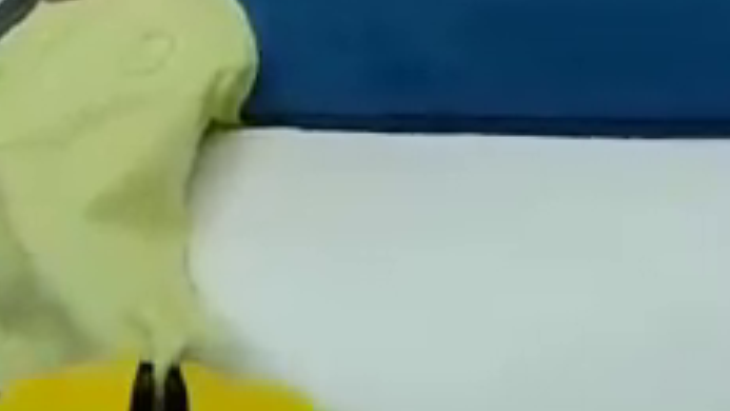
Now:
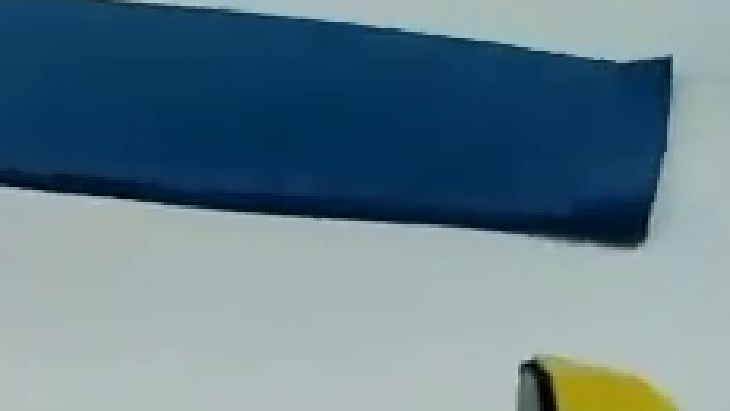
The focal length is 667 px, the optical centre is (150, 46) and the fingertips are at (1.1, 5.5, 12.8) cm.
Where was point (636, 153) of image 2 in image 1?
out of view
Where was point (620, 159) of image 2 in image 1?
out of view
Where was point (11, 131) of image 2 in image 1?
[310, 61]
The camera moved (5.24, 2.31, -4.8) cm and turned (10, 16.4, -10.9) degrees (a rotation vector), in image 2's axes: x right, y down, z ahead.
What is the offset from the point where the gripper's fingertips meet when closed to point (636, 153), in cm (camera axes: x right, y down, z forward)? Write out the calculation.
Match in image 1: out of view, so can't triangulate
Estimated depth ≈ 18.2 cm
Right of the camera ≈ 16.6 cm
Down from the camera ≈ 3.7 cm
Offset = (right, down, depth) - fingertips = (16.6, 3.7, 18.2) - (1.1, 5.5, 12.8) = (15.5, -1.8, 5.4) cm
Between the fingers? no
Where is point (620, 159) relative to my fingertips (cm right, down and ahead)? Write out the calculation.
Match in image 1: out of view, so can't triangulate
Estimated depth ≈ 18.3 cm
Right of the camera ≈ 15.9 cm
Down from the camera ≈ 3.8 cm
Offset = (right, down, depth) - fingertips = (15.9, 3.8, 18.3) - (1.1, 5.5, 12.8) = (14.8, -1.7, 5.5) cm
Between the fingers? no
